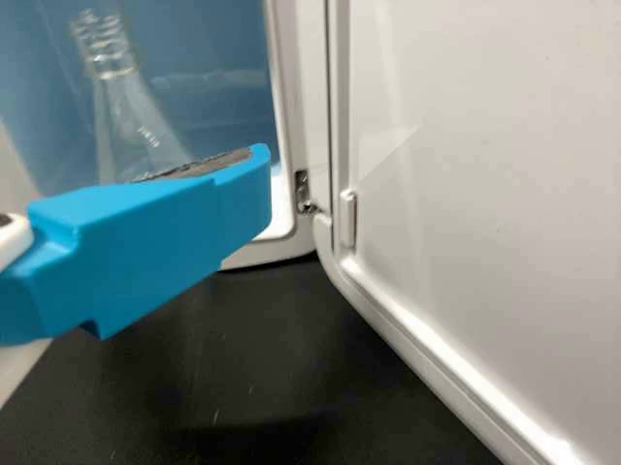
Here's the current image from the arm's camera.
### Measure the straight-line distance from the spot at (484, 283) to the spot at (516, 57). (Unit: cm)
roughly 9.2 cm

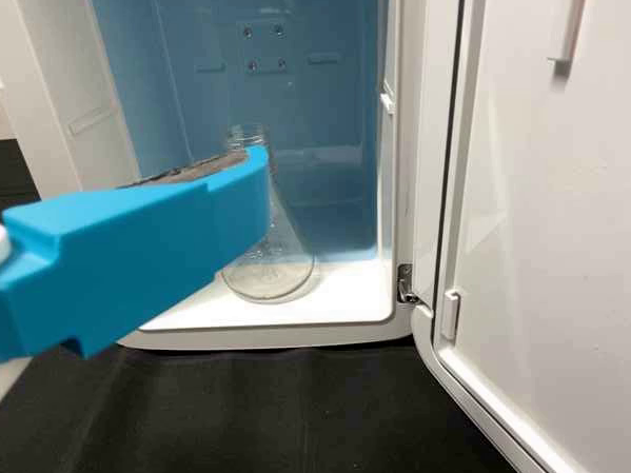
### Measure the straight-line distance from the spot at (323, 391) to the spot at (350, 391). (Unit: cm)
roughly 2.2 cm

